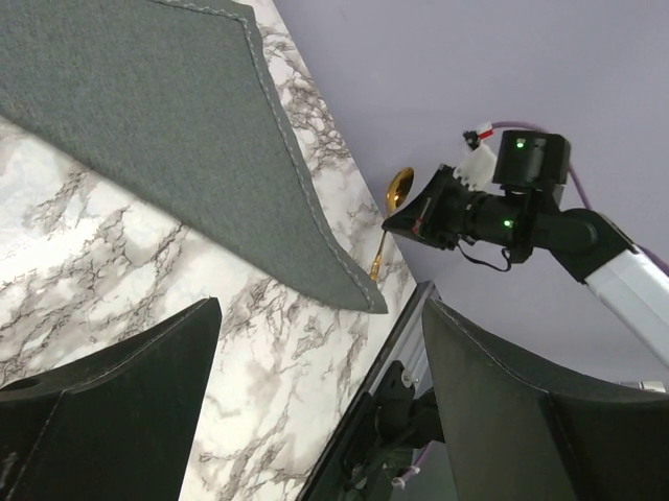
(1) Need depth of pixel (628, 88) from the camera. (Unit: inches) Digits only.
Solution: 20.4
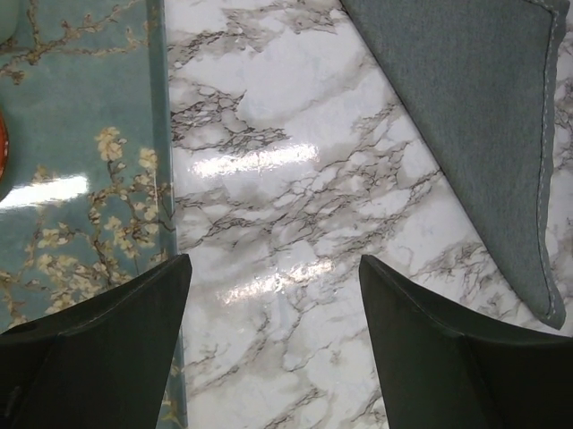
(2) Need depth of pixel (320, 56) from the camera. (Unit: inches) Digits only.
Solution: 13.7
